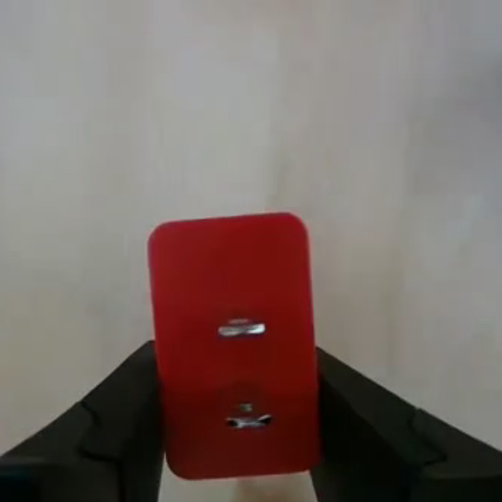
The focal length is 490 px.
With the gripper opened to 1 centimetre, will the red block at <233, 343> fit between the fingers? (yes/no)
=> no
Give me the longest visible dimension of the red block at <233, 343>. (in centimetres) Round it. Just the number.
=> 4
